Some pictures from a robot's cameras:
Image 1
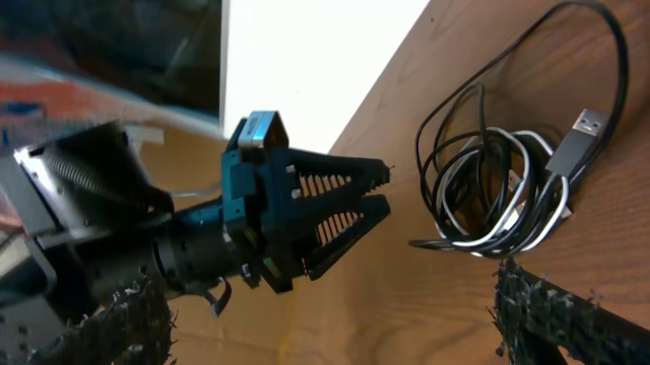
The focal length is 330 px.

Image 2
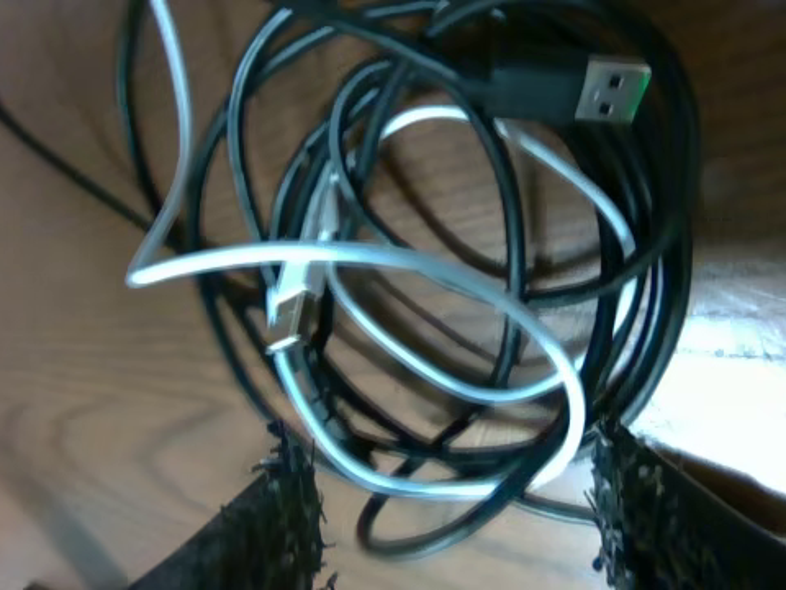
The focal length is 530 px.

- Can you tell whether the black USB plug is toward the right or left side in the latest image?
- right
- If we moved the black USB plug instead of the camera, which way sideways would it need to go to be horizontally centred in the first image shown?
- left
